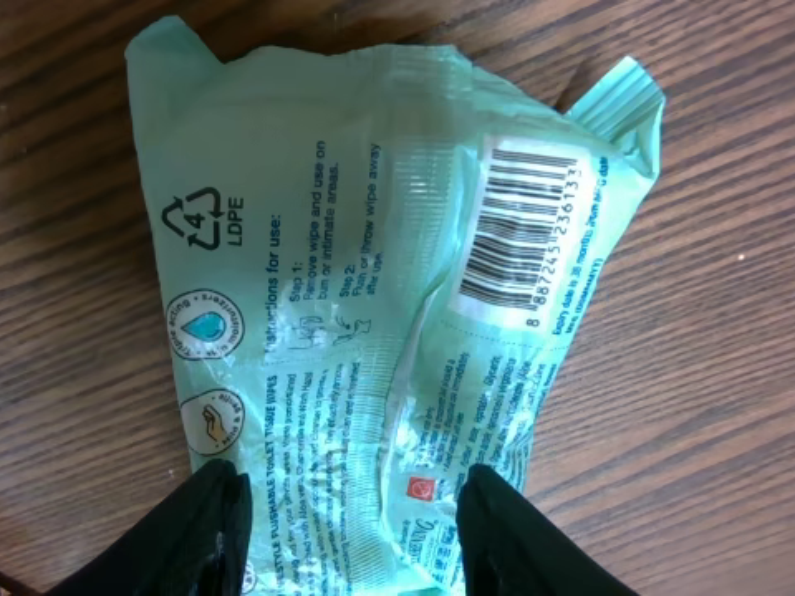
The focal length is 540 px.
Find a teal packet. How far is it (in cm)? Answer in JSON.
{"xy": [390, 209], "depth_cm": 7.7}
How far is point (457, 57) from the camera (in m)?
0.08
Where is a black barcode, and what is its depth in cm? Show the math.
Pixel: (515, 239)
Opposite edges: (501, 305), (536, 155)
Apparent span = sqrt((536 - 501)**2 + (305 - 155)**2) = 154 px
Real span ~ 2.3 cm
Distance = focal length * real span / apparent span = 540 * 2.3 / 154 = 8.1 cm
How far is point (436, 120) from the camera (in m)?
0.07
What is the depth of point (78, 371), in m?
0.12
